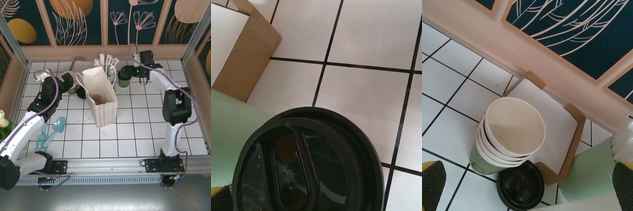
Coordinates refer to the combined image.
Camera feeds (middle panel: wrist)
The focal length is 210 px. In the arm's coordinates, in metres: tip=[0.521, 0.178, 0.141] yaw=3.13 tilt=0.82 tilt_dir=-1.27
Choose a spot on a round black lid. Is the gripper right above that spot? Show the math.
Round black lid: pixel (307, 176)
Spot straight below the gripper: (338, 196)
Gap right in the picture ≈ -0.014 m
Gap up in the picture ≈ 0.009 m
Picture right, in the arm's axes = (cos(yaw), sin(yaw)) = (cos(3.13), sin(3.13)) = (-1.000, 0.012)
Picture up, in the arm's axes = (-sin(yaw), cos(yaw)) = (-0.012, -1.000)
Move = gap right · picture right + gap up · picture up = -0.014 · (-1.000, 0.012) + 0.009 · (-0.012, -1.000) = (0.014, -0.009) m
Goal = tip + move = (0.521, 0.178) + (0.014, -0.009) = (0.535, 0.169) m
Length of the move = √(0.014² + (-0.009)²) = 0.017 m
Lined up (within 0.02 m)? 0.017 < 0.02, so yes
